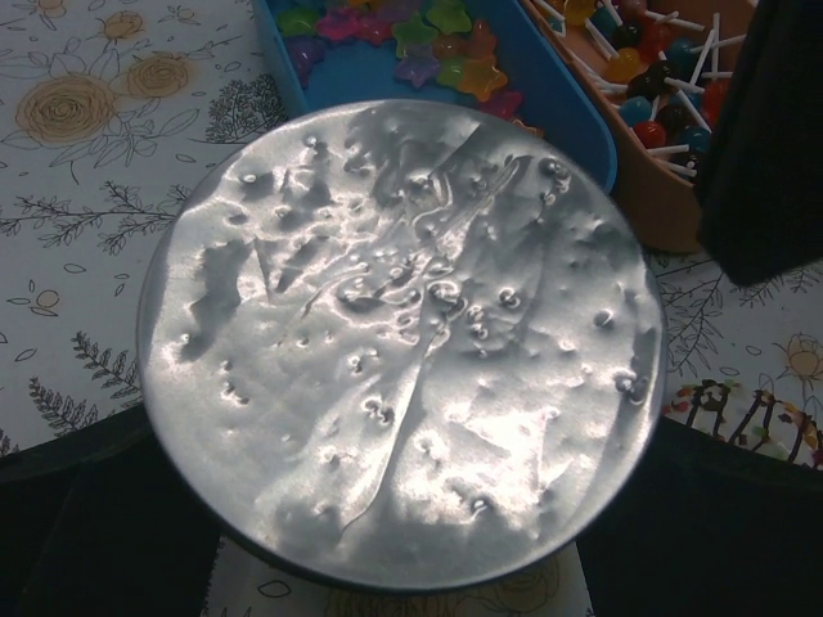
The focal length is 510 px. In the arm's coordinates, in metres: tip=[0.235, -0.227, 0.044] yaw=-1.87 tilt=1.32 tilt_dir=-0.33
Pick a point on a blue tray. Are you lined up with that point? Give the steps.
Blue tray: pixel (355, 71)
Going straight down, the gripper lands at: (396, 374)
Error right in the picture ≈ -0.019 m
Error up in the picture ≈ 0.153 m
Picture right, in the arm's axes = (cos(yaw), sin(yaw)) = (cos(-1.87), sin(-1.87)) = (-0.295, -0.956)
Picture up, in the arm's axes = (-sin(yaw), cos(yaw)) = (0.956, -0.295)
Move = error right × picture right + error up × picture up = -0.019 × (-0.295, -0.956) + 0.153 × (0.956, -0.295) = (0.152, -0.027) m
New position = tip + move = (0.235, -0.227) + (0.152, -0.027) = (0.387, -0.254) m
Length of the move = √(0.152² + (-0.027)²) = 0.154 m
Lined up (within 0.02 m)? 0.154 ≥ 0.02, so no
